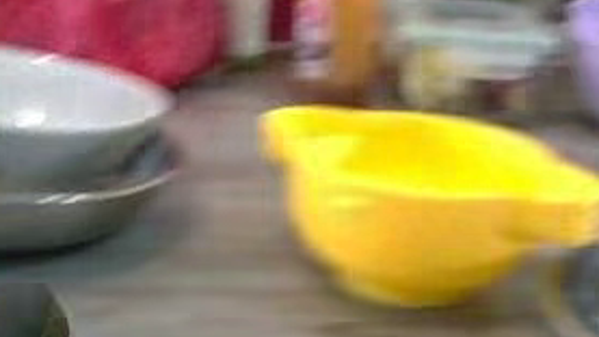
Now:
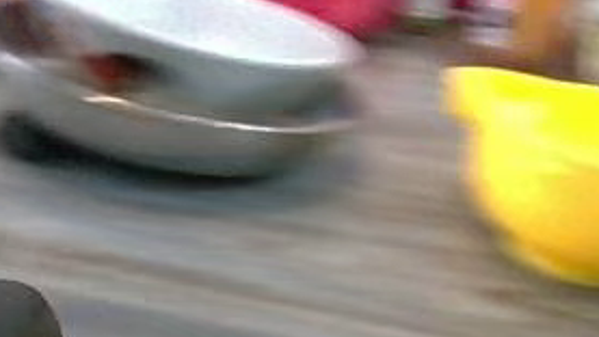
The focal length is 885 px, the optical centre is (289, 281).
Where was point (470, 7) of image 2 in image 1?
[292, 40]
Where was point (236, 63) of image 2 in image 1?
[43, 135]
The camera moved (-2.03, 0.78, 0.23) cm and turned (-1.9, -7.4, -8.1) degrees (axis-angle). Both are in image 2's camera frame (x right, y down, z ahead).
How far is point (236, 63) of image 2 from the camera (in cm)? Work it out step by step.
Match in image 1: (43, 135)
Lens distortion: small
Corrected for the turn = (43, 135) rotated by (1.9, 7.4, 8.1) degrees = (185, 84)
Parallax in x = 185 - 236 = -51 px
Pixels from centre = 185 - 289 = -104 px
Depth = (focal length * move right - pixels from centre * move ahead) / parallax = (885 * (-2.03) - (-104) * 0.23) / (-51) = (-1796.55 - (-23.92)) / (-51) = -1772.63 / (-51) = 34.8 cm
